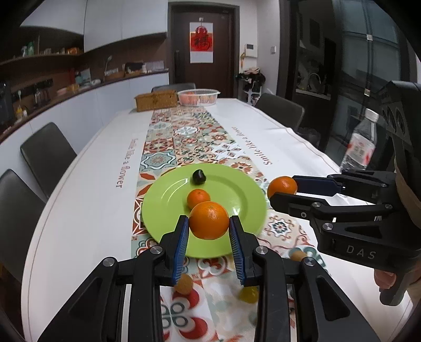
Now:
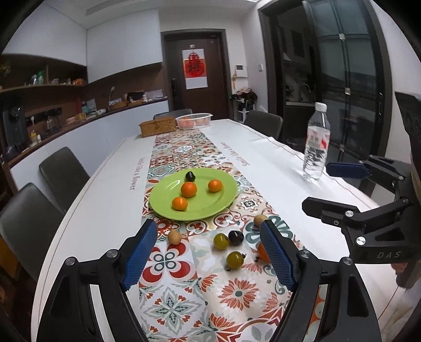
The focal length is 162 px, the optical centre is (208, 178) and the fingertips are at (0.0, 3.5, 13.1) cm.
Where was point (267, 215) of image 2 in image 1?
[302, 246]
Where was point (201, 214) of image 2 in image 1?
[221, 247]
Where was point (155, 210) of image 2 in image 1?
[148, 230]
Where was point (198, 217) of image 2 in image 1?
[216, 253]
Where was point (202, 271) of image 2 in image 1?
[224, 331]
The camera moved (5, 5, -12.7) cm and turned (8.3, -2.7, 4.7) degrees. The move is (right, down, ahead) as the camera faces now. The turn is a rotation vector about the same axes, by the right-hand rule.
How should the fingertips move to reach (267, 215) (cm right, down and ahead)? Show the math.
Same point in image 1: (302, 246)
Lens distortion: too large to triangulate
Depth by eye ~ 31.9 cm
Right of the camera ~ 12.5 cm
Down from the camera ~ 7.6 cm
Offset = (right, down, depth) - fingertips = (12.5, 7.6, 31.9) - (0.0, 3.5, 13.1) = (12.5, 4.1, 18.8) cm
Between the fingers? no
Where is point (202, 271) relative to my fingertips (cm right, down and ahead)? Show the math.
Same point in image 1: (224, 331)
Lens distortion: too large to triangulate
Depth by eye ~ 22.6 cm
Right of the camera ~ -0.9 cm
Down from the camera ~ 14.6 cm
Offset = (right, down, depth) - fingertips = (-0.9, 14.6, 22.6) - (0.0, 3.5, 13.1) = (-0.9, 11.1, 9.5) cm
Between the fingers? no
